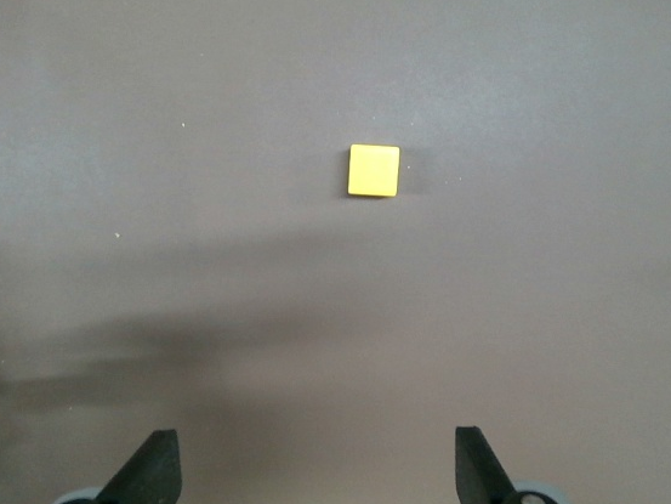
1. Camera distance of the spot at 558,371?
The z-distance from the camera to the spot at 558,371 is 0.555 m.
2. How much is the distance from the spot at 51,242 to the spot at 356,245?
The spot at 51,242 and the spot at 356,245 sit about 0.361 m from each other.
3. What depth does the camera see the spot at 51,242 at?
Relative to the camera, the spot at 51,242 sits at a depth of 0.562 m.
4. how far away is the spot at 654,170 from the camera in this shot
From the viewpoint of this photo, the spot at 654,170 is 0.508 m away.
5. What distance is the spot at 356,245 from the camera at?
The range from the camera to the spot at 356,245 is 0.543 m.
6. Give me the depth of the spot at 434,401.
Looking through the camera, the spot at 434,401 is about 0.571 m away.
